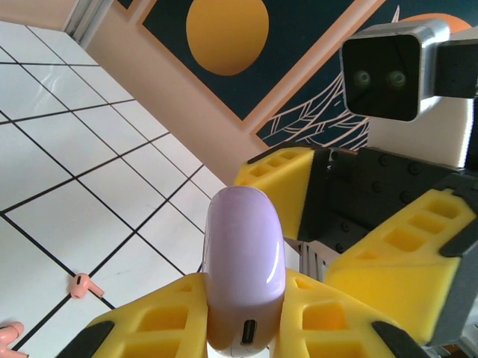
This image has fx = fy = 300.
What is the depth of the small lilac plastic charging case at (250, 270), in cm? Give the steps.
True span: about 2.0 cm
Endpoints: (205, 273), (285, 268)
Span in the image = sqrt((285 - 205)^2 + (273 - 268)^2) = 80 px
Depth = focal length * true span / span in the image = 300 * 2.0 / 80 = 7.5 cm
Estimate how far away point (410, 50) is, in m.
0.127
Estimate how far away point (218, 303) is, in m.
0.068
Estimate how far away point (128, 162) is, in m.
0.464
